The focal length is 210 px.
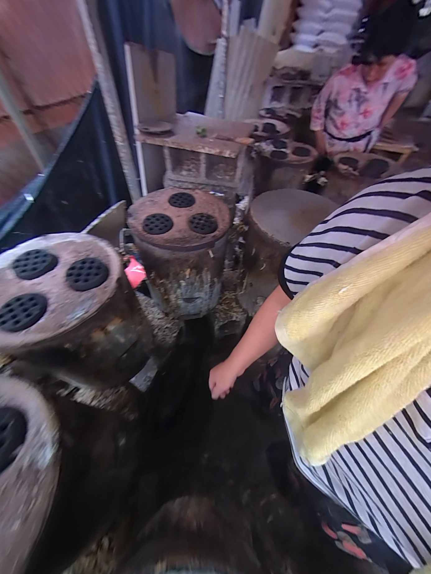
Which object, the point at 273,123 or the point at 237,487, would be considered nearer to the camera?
the point at 237,487

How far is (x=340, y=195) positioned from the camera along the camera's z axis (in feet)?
3.89

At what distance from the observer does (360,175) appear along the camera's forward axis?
3.665 feet

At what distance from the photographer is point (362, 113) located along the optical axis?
1222 millimetres

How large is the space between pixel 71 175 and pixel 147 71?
703 millimetres

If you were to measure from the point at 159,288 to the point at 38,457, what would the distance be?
0.59 meters

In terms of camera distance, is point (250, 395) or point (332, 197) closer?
point (250, 395)

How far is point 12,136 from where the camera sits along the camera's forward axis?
102.1 centimetres

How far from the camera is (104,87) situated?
2.887ft

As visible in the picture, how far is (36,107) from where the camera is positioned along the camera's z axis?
3.482ft

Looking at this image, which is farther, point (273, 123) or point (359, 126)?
point (273, 123)

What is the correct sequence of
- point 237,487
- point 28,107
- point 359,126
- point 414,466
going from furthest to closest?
point 359,126
point 28,107
point 237,487
point 414,466

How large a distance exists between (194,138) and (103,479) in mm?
1114

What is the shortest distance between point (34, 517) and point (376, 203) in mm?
582

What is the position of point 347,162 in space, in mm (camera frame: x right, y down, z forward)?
(767, -727, 1216)

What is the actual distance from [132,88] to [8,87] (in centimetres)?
61.3

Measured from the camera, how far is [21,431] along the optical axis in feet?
1.22

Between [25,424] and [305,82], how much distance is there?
283.1 centimetres

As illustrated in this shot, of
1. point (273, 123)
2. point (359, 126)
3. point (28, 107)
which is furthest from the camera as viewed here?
point (273, 123)

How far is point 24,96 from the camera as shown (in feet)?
3.34

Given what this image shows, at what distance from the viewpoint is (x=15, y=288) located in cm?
55.2

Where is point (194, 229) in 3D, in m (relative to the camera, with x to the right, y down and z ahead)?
(-0.074, -0.201, 0.728)

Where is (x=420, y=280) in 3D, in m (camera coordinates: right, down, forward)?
(0.121, -0.004, 0.123)
